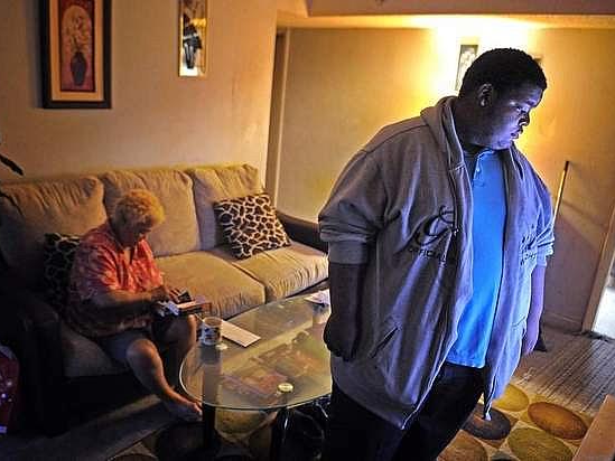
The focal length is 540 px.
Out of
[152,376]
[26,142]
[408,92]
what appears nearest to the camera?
[152,376]

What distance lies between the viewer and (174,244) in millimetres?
2843

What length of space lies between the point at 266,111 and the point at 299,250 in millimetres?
1035

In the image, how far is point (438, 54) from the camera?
3651 mm

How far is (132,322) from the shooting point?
204 cm

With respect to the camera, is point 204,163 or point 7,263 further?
point 204,163

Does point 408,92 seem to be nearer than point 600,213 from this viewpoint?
No

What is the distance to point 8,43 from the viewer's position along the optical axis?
2322mm

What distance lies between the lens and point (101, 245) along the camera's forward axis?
6.41 ft

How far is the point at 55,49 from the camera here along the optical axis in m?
2.45

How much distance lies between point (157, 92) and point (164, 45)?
25cm

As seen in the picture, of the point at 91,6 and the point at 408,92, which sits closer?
the point at 91,6

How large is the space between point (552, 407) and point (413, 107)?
219 centimetres

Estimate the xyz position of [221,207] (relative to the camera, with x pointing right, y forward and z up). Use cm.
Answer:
(-48, 302, 13)

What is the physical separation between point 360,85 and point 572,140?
1593 millimetres

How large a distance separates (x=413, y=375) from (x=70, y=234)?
69.1 inches

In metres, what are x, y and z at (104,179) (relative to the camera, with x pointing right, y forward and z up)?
(-1.00, 2.66, 0.25)

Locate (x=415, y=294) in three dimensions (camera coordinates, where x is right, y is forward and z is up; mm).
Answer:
(225, 1124, -135)

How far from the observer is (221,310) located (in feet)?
8.04

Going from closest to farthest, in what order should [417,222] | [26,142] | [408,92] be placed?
[417,222] < [26,142] < [408,92]

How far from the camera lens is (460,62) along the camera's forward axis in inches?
139

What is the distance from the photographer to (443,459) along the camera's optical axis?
2.07 metres

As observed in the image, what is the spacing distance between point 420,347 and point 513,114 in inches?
20.9
